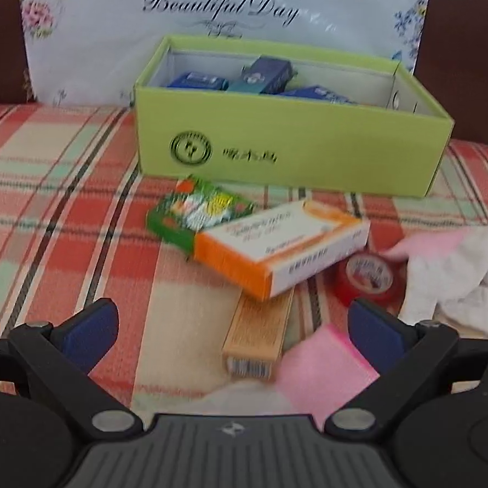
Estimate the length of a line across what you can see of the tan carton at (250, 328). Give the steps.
Real size ≈ 3.2 cm
Opposite edges: (230, 324), (285, 337)
Size in pixels = √((285 - 230)² + (337 - 324)²) = 57 px
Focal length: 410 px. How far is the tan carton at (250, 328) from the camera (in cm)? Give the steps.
Distance from the camera = focal length · real size / size in pixels = 410 · 3.2 / 57 = 23.0 cm
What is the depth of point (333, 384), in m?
0.21
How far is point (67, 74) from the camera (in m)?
0.46
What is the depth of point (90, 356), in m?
0.11
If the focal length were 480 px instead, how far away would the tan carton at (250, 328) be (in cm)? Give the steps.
Distance from the camera = focal length · real size / size in pixels = 480 · 3.2 / 57 = 26.9 cm
